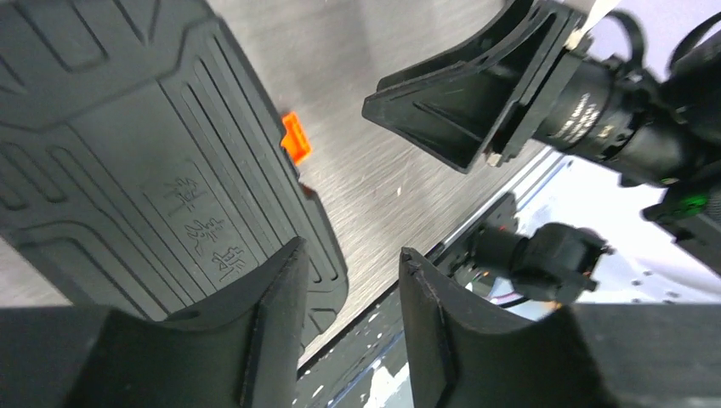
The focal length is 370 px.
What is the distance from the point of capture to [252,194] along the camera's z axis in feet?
0.715

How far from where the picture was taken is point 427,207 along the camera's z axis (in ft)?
1.419

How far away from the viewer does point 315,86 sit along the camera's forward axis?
0.305 m

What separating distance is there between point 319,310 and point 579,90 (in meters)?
0.223

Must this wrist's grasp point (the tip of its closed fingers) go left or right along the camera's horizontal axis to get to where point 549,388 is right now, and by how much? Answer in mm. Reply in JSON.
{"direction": "right", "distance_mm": 22}

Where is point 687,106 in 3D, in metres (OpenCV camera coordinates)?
(0.176, -0.053, 0.195)

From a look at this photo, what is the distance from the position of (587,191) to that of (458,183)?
1.218 ft

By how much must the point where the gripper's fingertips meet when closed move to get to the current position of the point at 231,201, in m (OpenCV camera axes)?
(-0.071, -0.020, 0.061)

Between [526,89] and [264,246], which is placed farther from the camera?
[264,246]

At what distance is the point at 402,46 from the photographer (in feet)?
1.176

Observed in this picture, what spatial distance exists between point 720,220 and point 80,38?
1.112 ft

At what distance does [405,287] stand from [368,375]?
34.6cm

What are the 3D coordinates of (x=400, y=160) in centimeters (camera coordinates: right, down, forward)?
(4.2, -4.7, 38.7)

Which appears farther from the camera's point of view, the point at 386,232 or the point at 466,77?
the point at 386,232

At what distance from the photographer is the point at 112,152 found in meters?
0.168

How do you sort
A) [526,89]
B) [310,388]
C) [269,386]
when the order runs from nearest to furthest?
1. [269,386]
2. [526,89]
3. [310,388]

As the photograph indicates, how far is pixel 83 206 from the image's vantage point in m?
0.165

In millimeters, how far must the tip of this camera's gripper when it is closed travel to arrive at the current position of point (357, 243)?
222

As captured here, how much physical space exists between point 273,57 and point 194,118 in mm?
114

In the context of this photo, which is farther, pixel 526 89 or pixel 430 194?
pixel 430 194

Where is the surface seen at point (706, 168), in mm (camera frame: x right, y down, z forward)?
(209, -22, 220)

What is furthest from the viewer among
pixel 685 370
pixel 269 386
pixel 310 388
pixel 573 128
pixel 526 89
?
pixel 310 388

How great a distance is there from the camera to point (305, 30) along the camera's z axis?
28.9cm

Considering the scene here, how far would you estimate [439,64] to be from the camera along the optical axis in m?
0.256

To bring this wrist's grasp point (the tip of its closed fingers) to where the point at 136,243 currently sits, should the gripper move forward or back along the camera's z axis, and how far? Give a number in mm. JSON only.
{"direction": "forward", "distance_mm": 33}

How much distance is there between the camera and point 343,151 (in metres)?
0.336

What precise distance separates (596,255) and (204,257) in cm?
38.7
